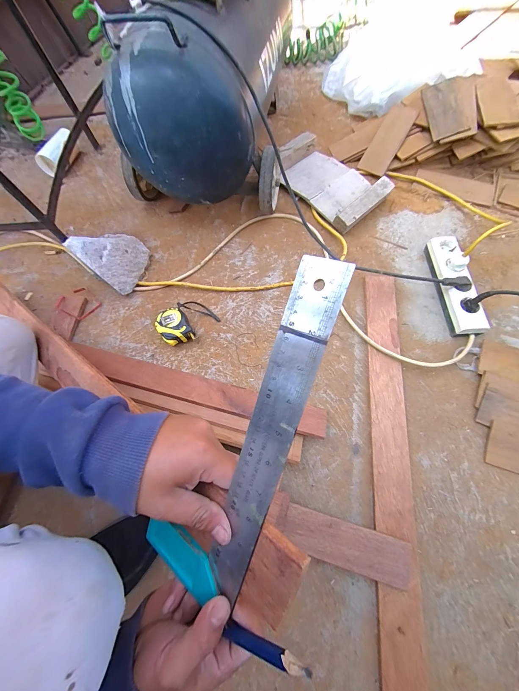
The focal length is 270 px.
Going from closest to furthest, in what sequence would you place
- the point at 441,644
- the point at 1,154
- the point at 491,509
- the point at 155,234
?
the point at 441,644
the point at 491,509
the point at 155,234
the point at 1,154

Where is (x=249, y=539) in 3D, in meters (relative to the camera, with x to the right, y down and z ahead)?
(-0.007, 0.149, 0.206)

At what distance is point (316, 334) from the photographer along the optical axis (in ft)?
0.572

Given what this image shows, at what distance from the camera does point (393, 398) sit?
1.736ft

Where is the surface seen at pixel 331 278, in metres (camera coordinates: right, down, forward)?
(0.045, -0.042, 0.169)

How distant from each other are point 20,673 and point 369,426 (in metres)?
0.513

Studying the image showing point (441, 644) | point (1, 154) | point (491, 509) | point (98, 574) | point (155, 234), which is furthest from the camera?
point (1, 154)

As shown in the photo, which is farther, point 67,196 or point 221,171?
point 67,196

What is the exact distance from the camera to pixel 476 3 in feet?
3.978

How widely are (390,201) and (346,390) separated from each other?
552 millimetres

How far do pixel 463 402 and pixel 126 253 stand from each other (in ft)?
2.653

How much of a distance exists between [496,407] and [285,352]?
0.553 m

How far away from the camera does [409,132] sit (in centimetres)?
75.3

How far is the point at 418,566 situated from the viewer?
430 mm

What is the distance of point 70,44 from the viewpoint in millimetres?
1095

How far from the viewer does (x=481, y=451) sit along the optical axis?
499 mm

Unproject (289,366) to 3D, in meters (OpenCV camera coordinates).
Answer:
(0.021, 0.015, 0.185)

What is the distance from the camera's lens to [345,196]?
0.725 meters

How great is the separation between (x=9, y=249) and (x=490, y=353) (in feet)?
3.904

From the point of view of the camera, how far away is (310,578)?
0.442m

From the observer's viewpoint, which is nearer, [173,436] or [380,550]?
[173,436]

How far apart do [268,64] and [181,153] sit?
0.299 m
